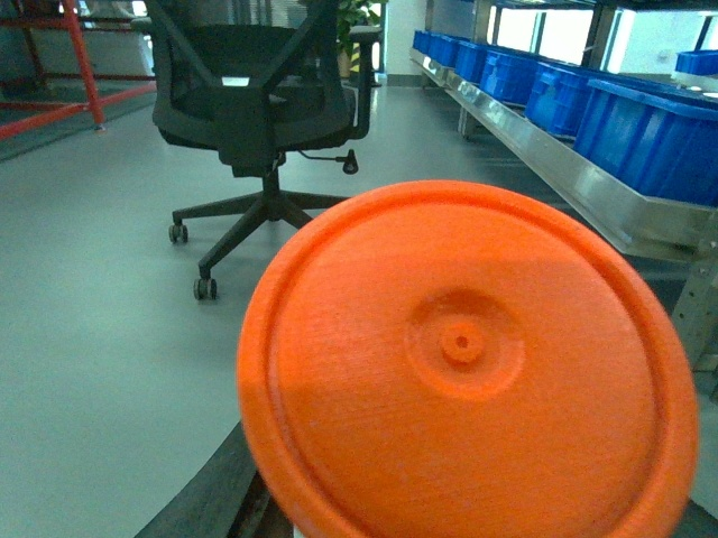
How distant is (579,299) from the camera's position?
0.068 metres

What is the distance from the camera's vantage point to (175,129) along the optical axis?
41.40 inches

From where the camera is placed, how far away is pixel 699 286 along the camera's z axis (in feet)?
2.675

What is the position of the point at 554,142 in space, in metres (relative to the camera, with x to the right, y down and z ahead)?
(0.465, -0.342, 1.125)

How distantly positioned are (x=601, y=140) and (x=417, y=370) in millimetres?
1082

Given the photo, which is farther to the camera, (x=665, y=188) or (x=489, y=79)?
(x=489, y=79)

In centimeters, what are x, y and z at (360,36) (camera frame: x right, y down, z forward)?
(-1.9, -62.1, 114.6)

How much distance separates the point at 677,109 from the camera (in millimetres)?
747

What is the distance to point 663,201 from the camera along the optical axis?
31.40 inches

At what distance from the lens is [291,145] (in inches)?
41.84

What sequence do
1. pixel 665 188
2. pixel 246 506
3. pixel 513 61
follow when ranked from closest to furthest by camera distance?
1. pixel 246 506
2. pixel 665 188
3. pixel 513 61

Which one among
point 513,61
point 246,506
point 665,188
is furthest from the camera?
point 513,61

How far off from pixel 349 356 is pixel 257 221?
1.279 m

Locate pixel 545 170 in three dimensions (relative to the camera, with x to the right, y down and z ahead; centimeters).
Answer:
(45.9, -28.2, 116.8)

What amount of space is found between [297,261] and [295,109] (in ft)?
3.526

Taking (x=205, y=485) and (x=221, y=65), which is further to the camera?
(x=221, y=65)

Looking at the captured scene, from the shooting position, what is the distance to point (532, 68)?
157.5cm

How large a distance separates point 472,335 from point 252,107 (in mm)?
1004

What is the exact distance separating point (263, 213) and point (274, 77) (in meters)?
0.432

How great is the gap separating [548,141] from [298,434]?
1.249 m

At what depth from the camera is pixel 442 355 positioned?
0.072m

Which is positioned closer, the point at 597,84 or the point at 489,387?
the point at 489,387

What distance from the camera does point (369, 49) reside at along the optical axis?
120.0cm
